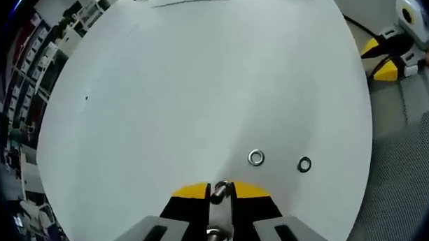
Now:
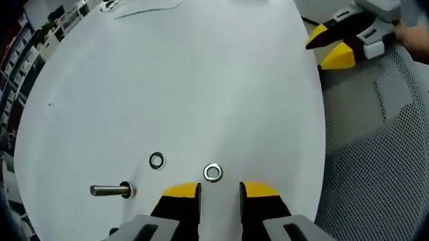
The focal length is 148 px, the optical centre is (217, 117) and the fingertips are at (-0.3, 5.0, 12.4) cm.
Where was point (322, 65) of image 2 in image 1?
[375, 76]
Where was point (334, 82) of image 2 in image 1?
[376, 85]
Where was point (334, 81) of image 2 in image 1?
[376, 84]
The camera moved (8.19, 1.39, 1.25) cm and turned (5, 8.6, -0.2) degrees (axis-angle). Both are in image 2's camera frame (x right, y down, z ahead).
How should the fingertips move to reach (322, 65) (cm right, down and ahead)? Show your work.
In image 1: (375, 76)
Lens distortion: too large to triangulate
Depth ≈ 14.0 cm
Right of the camera ≈ 13.0 cm
Down from the camera ≈ -6.5 cm
Offset = (right, down, depth) − fingertips = (13.0, -6.5, 14.0) − (-0.3, 5.0, 12.4) = (13.3, -11.5, 1.6) cm
Would the fingertips close on that exact spot? no
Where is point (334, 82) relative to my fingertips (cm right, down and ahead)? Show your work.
In image 1: (376, 85)
Lens distortion: too large to triangulate
Depth ≈ 17.7 cm
Right of the camera ≈ 18.8 cm
Down from the camera ≈ -5.7 cm
Offset = (right, down, depth) − fingertips = (18.8, -5.7, 17.7) − (-0.3, 5.0, 12.4) = (19.1, -10.7, 5.3) cm
Would the fingertips close on that exact spot? no
